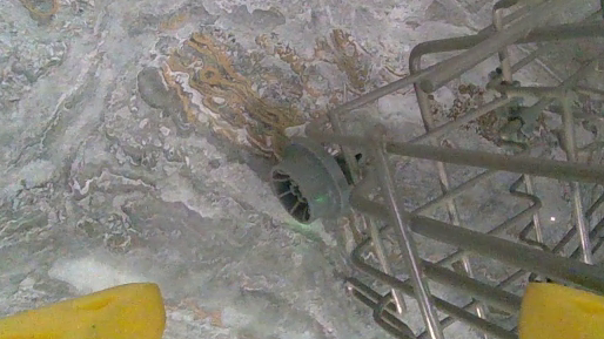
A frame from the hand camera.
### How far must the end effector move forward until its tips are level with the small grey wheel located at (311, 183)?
Approximately 7.8 cm

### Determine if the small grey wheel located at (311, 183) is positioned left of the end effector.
Yes

